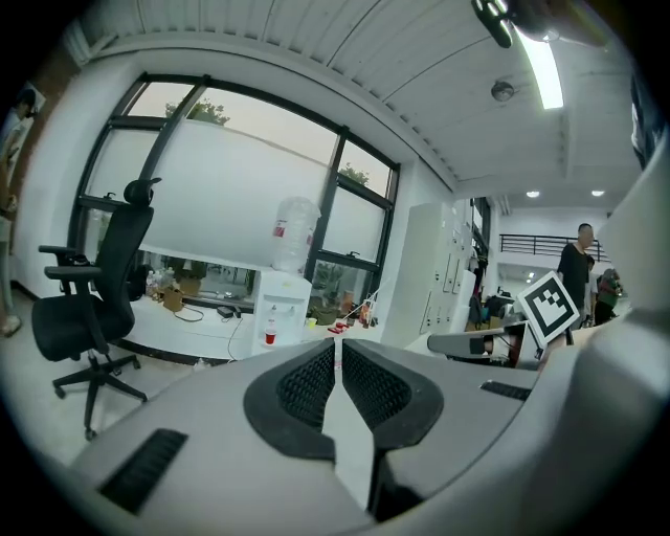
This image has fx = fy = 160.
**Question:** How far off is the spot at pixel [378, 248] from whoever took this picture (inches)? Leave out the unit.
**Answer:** 79

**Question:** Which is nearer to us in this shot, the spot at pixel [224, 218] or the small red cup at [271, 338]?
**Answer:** small red cup at [271, 338]

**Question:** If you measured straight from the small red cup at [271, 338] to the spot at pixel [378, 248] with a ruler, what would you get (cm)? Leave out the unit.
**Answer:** 163

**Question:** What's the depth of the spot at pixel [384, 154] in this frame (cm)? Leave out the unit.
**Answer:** 192

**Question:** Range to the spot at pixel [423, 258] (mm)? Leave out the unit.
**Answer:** 1514

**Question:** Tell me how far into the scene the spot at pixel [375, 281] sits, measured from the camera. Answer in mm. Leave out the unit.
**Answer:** 2013

